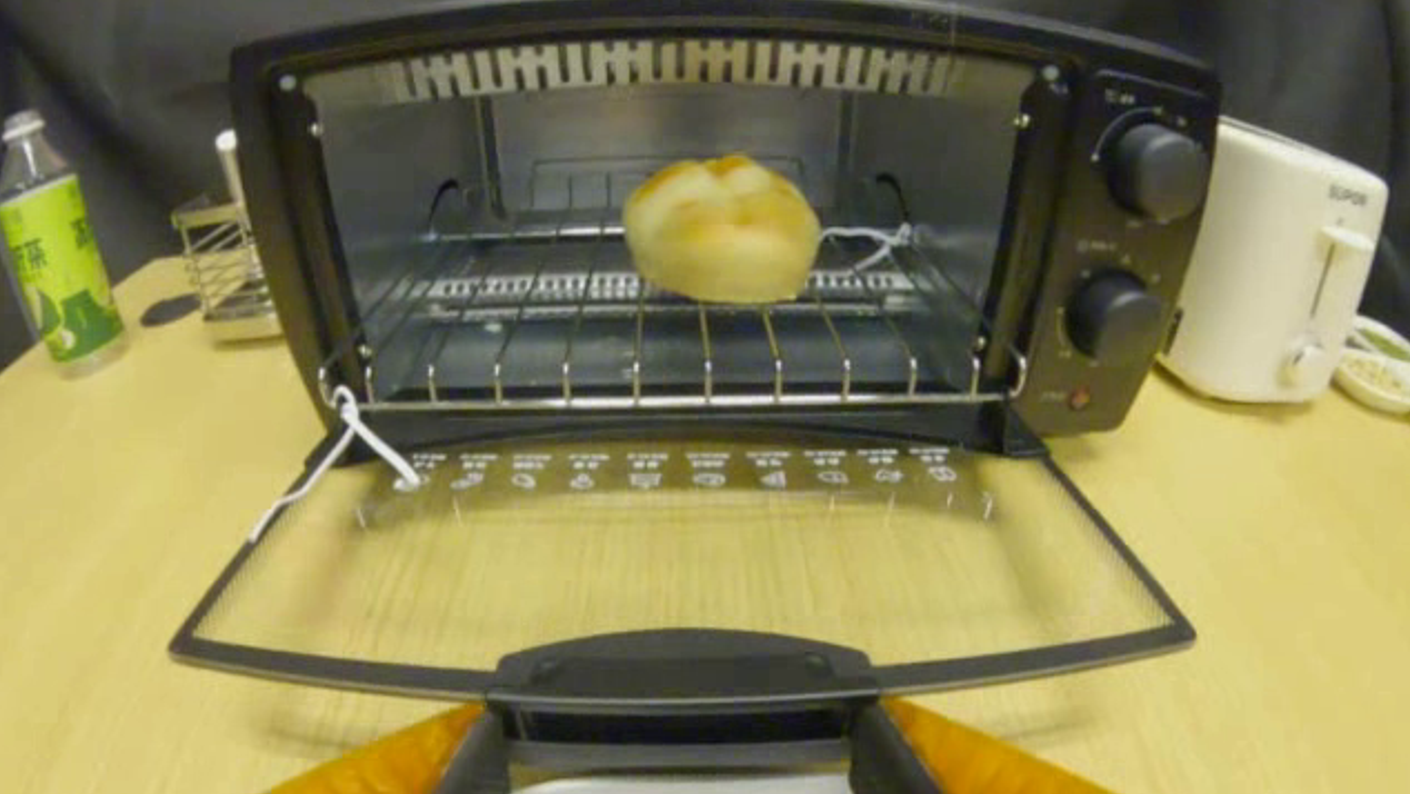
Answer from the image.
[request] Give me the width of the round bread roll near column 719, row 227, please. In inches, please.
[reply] 2.5 in.
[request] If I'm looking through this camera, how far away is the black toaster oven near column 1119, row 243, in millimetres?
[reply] 204 mm.
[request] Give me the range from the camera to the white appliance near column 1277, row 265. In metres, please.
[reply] 0.250 m.
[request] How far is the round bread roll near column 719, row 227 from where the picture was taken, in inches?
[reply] 8.5 in.
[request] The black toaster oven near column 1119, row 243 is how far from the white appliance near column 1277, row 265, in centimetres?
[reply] 14.8 cm.
